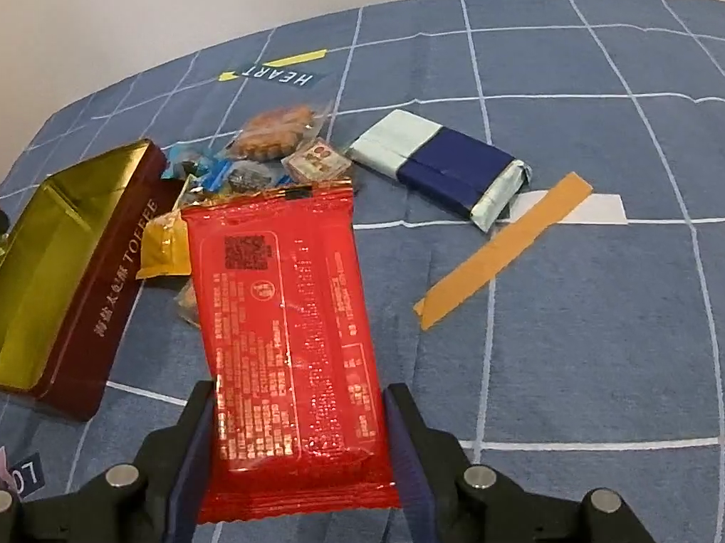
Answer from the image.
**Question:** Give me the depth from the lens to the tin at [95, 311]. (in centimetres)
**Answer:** About 27.7 centimetres

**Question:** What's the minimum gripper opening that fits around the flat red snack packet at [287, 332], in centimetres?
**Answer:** About 4.8 centimetres

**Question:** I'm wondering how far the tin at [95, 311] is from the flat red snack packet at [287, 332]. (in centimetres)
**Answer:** About 20.4 centimetres

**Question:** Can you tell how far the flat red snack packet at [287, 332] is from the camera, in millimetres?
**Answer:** About 125 millimetres

